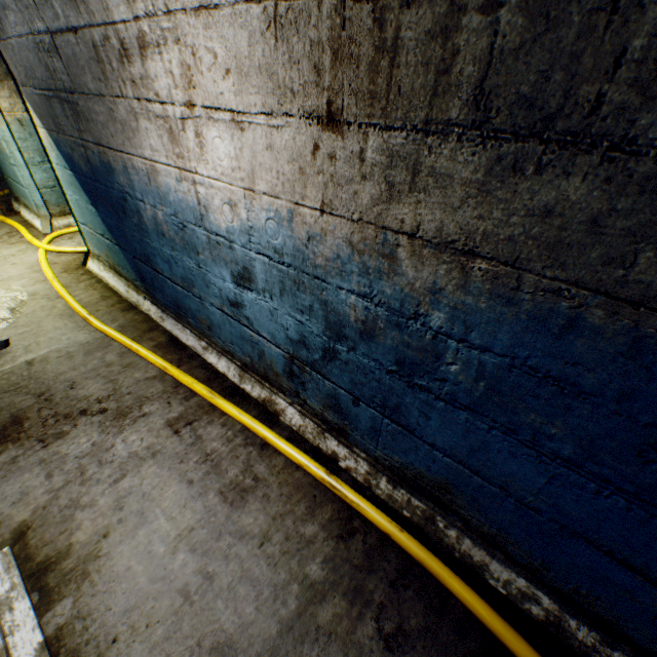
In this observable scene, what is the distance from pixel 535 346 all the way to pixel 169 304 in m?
3.07

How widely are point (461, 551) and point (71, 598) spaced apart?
197 cm

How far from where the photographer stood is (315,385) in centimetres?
209

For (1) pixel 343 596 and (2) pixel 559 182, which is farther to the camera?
(1) pixel 343 596

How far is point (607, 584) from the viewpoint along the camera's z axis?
1.32 metres

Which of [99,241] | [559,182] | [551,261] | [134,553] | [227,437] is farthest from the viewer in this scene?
[99,241]

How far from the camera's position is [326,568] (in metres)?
1.73

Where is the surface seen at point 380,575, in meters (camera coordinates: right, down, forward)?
(0.27, 1.28, 1.71)

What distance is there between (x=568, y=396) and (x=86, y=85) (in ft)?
11.0

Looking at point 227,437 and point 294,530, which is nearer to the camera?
point 294,530

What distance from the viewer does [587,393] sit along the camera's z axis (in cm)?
104

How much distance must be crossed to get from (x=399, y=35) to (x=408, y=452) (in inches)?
68.4

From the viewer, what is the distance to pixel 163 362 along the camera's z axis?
9.34 ft

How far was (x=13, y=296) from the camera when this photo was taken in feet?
12.0

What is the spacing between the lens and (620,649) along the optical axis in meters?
1.40

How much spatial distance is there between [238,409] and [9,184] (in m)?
6.68

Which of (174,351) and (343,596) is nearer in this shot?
(343,596)

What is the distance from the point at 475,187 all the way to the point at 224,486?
2.09 metres

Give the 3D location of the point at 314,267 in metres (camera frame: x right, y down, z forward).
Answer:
(-0.07, -0.30, 1.61)

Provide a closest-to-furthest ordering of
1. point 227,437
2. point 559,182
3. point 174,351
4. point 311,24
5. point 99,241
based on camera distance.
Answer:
point 559,182 → point 311,24 → point 227,437 → point 174,351 → point 99,241

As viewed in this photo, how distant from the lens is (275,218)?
1631 mm

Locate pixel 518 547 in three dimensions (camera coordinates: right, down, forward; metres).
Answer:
(0.90, 1.04, 1.55)

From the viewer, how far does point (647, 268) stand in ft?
2.68
